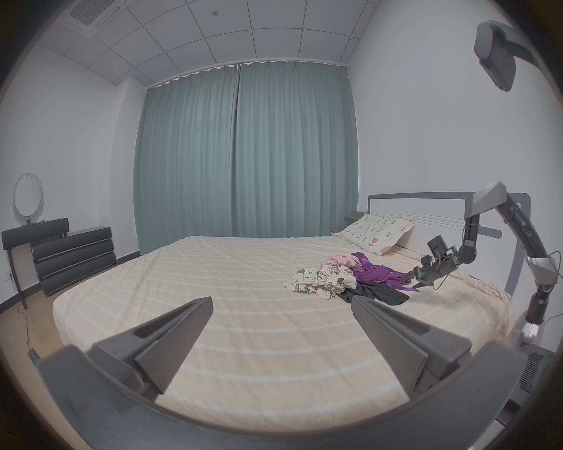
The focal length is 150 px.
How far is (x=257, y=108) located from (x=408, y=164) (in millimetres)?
1837

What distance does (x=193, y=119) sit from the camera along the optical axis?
1.682 m

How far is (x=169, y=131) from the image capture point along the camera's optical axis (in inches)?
66.44

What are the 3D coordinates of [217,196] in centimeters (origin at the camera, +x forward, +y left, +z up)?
(183.6, 81.4, 36.8)

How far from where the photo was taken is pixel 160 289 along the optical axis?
0.533 m

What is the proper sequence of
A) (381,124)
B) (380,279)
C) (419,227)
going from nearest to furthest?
1. (380,279)
2. (419,227)
3. (381,124)

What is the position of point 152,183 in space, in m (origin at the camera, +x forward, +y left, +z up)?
(1.797, 1.894, 0.610)

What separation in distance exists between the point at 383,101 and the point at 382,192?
0.941 meters

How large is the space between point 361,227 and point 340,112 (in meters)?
1.575

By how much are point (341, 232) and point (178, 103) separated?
113.49 inches

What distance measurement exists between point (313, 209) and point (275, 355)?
1.718 metres

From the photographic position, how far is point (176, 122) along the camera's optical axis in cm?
167.2

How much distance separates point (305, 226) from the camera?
6.289 feet

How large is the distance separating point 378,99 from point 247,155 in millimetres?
1634

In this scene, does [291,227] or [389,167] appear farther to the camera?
[291,227]

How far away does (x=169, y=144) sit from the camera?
5.644 feet

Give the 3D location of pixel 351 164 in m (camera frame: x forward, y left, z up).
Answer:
(1.796, -0.920, 0.785)

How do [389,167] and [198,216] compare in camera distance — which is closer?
[389,167]

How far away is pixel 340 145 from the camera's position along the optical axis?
1.759 metres

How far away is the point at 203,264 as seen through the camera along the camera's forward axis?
840 mm

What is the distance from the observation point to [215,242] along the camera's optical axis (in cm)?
134.5

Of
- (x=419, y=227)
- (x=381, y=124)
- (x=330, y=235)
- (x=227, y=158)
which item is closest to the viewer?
(x=419, y=227)

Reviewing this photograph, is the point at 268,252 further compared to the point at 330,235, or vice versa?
the point at 330,235
